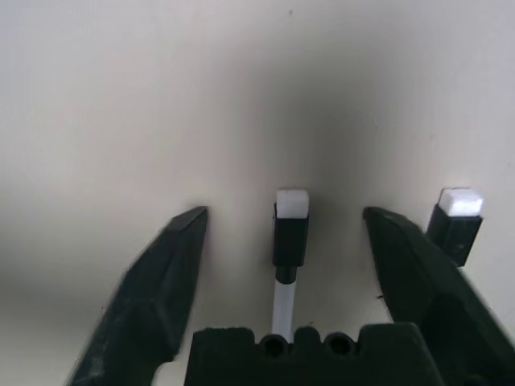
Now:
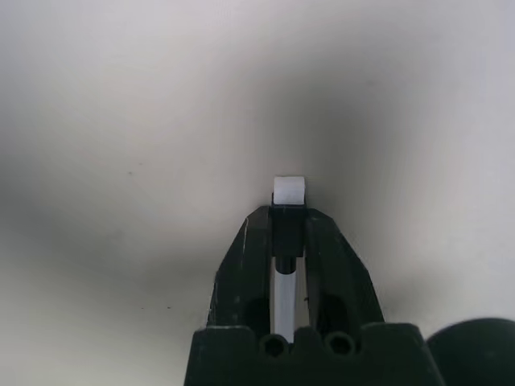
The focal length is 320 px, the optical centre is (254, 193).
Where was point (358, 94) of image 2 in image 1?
out of view
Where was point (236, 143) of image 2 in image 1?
[421, 168]
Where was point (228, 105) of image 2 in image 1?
[420, 134]
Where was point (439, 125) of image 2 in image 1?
out of view
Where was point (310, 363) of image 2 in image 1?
on the gripper
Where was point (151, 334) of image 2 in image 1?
hidden
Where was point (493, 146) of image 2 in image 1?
out of view
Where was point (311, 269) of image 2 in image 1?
on the gripper
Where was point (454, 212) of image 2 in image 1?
out of view
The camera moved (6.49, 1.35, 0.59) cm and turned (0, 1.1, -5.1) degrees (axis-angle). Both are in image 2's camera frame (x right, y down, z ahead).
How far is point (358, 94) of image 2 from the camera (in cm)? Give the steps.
In image 1: out of view, so can't triangulate
Depth by eye ≈ 10.1 cm
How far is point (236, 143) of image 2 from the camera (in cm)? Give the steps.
In image 1: (421, 168)
Lens distortion: small
Corrected for the turn = (421, 168) rotated by (0, -1.1, 5.1) degrees = (415, 183)
Shift in x = 415 − 236 = 179 px
Pixels from centre = 415 − 254 = 161 px
Depth = (focal length × move right − pixels from centre × move ahead) ÷ shift = (320 × 6.49 − 161 × 0.59) ÷ 179 = (2076.8 − 94.99) ÷ 179 = 1981.81 ÷ 179 = 11.1 cm
